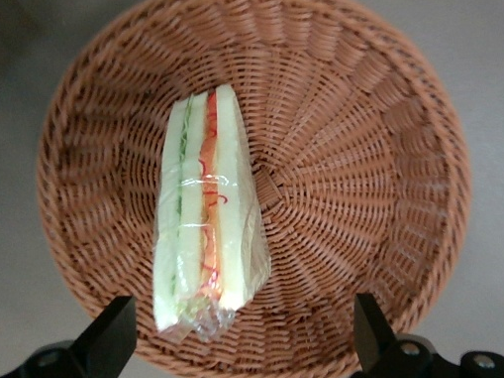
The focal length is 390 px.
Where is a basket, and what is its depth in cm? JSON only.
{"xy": [358, 153], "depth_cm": 29.0}
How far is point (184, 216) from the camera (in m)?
0.21
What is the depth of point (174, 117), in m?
0.26
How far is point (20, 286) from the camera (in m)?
0.34
